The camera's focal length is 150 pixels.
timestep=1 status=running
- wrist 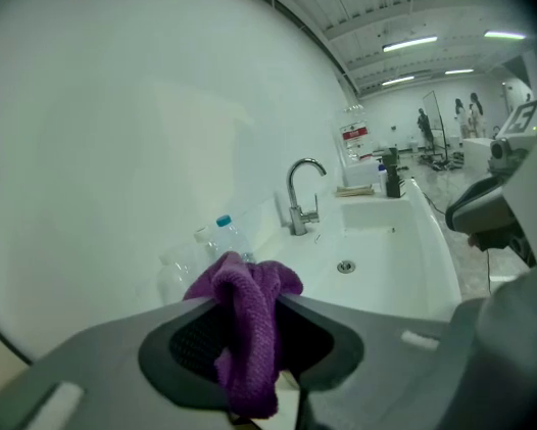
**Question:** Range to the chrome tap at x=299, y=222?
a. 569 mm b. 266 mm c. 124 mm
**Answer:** a. 569 mm

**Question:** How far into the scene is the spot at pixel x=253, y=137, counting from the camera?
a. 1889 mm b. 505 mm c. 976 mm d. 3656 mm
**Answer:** b. 505 mm

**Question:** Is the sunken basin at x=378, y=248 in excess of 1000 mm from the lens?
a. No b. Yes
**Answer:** a. No

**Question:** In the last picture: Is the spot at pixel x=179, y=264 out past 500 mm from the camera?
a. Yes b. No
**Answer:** b. No

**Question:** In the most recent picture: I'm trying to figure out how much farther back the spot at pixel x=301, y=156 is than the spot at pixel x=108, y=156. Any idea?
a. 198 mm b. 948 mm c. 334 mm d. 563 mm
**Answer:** d. 563 mm

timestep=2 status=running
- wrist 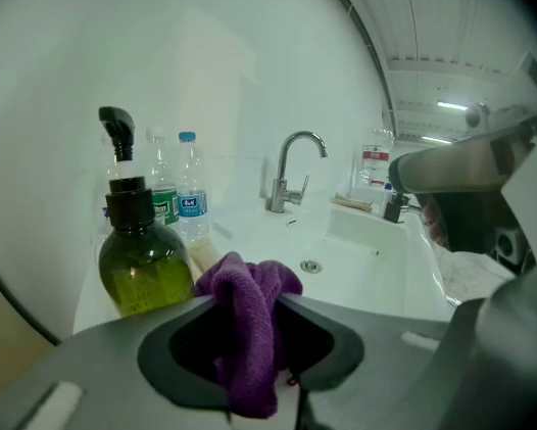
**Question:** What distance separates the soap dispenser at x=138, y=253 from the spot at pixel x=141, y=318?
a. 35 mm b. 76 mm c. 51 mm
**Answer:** a. 35 mm

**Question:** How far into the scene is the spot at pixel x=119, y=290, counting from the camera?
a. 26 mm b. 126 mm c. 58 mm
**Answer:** c. 58 mm

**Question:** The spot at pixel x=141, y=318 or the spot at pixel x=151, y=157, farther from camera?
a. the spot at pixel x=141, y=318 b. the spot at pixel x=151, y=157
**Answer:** b. the spot at pixel x=151, y=157

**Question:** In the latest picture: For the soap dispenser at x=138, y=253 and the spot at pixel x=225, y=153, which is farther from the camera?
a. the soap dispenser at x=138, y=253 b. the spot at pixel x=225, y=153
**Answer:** b. the spot at pixel x=225, y=153

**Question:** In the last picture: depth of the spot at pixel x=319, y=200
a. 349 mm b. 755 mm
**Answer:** b. 755 mm

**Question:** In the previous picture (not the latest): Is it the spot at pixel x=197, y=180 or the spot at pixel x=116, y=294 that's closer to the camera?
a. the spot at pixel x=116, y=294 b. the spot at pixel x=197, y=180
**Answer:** a. the spot at pixel x=116, y=294

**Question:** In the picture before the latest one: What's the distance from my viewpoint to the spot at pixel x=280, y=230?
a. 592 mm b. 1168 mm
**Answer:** a. 592 mm

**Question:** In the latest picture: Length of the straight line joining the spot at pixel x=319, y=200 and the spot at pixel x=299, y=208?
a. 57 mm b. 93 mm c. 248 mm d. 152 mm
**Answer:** c. 248 mm

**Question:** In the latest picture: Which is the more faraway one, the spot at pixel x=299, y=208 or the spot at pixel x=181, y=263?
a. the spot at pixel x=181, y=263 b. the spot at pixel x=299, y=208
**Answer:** b. the spot at pixel x=299, y=208

